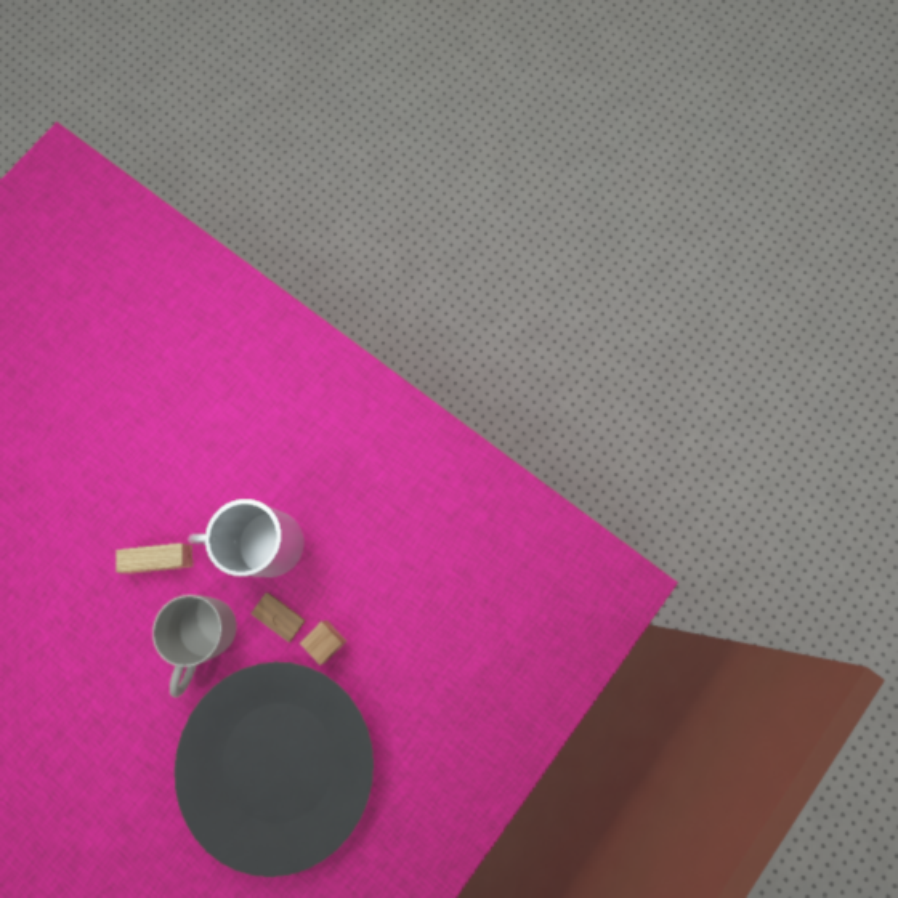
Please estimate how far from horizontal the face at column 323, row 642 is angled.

1°

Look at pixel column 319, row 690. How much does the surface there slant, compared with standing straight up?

64°

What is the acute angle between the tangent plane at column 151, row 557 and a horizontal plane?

0°

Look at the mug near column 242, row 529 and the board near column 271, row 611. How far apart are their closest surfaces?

0.7 inches

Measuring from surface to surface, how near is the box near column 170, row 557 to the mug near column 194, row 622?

1.6 inches

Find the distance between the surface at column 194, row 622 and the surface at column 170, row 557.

3.5 inches

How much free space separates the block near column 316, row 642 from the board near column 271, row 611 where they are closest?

0.6 inches

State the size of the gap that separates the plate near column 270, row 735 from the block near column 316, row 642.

0.4 inches

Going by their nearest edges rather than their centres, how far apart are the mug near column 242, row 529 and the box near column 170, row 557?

1.1 inches

